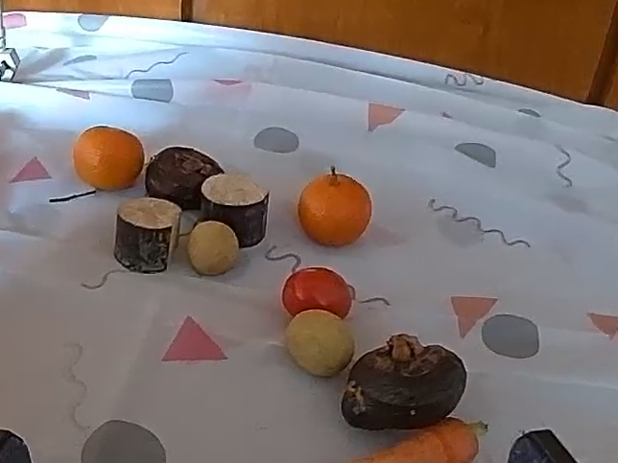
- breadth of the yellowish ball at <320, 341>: 2.8 cm
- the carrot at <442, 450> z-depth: 19.9 cm
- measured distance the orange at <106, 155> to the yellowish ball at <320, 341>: 16.4 cm
